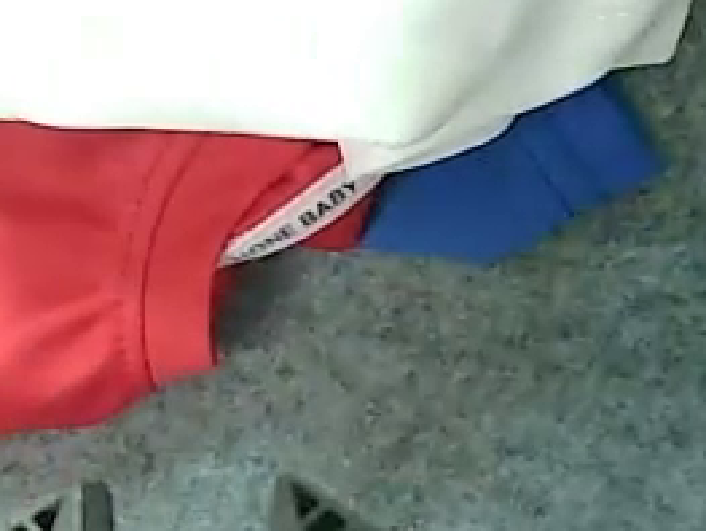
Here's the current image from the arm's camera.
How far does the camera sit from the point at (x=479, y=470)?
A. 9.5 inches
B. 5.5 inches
A.
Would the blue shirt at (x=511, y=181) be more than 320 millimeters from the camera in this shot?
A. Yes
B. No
B.
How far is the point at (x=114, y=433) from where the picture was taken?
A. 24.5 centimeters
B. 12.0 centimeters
A.
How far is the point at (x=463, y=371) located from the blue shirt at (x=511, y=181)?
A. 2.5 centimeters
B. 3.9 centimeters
B.
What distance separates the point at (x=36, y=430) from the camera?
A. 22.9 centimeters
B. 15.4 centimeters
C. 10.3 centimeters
A.
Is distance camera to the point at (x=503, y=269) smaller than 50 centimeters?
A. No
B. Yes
B.
